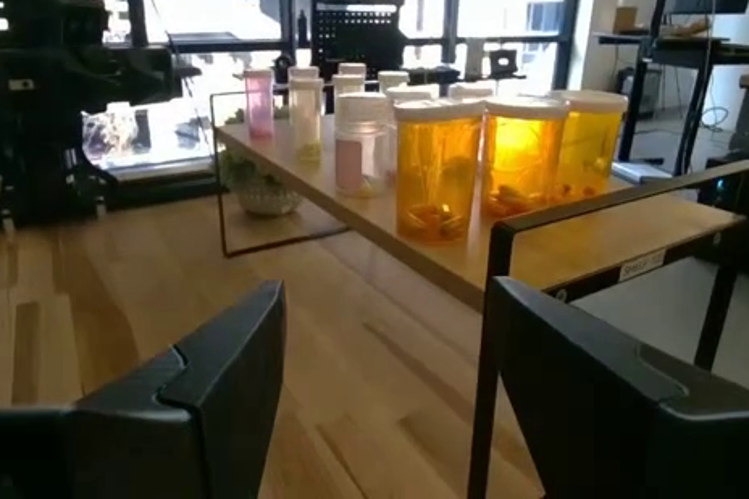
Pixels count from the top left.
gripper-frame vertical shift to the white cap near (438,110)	up: 0.014 metres
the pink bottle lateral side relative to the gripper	left
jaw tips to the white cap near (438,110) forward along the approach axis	0.145 metres
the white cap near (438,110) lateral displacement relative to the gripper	right: 0.032 metres
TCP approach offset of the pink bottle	0.420 metres
